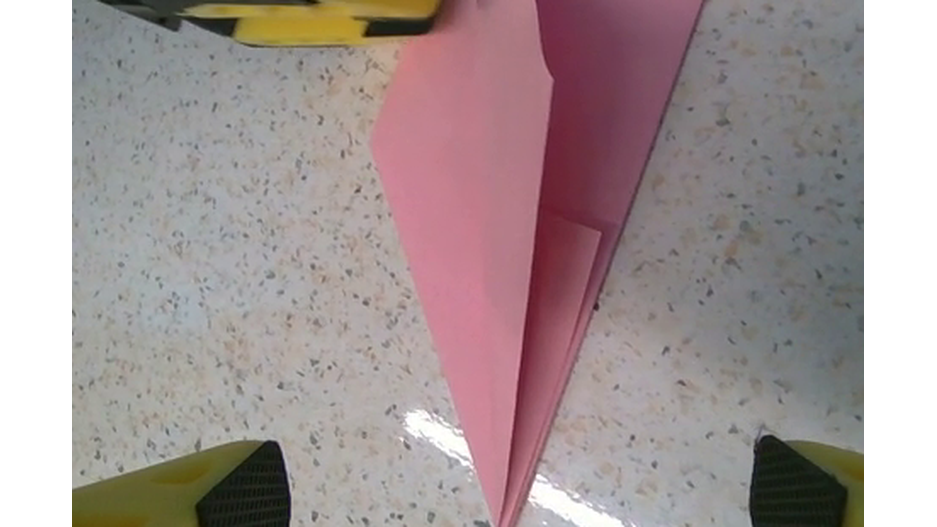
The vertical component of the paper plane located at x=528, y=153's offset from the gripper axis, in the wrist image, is 0.6 cm up.
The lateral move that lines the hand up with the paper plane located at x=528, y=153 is 0.3 cm right.
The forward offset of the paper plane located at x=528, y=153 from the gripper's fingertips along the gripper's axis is 11.3 cm.
